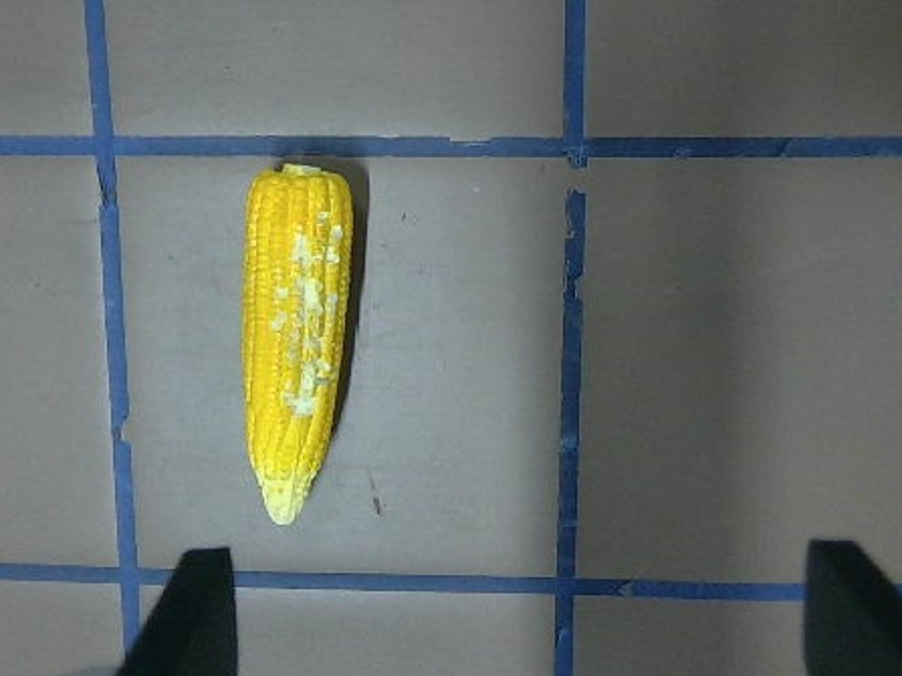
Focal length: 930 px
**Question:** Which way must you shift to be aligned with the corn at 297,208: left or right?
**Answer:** The answer is left.

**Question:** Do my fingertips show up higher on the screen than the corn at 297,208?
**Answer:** No.

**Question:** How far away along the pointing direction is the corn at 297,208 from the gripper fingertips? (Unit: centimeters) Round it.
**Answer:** About 28 cm.

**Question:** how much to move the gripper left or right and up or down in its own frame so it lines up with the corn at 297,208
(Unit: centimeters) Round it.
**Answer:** The gripper should go 8 cm left and 4 cm up.

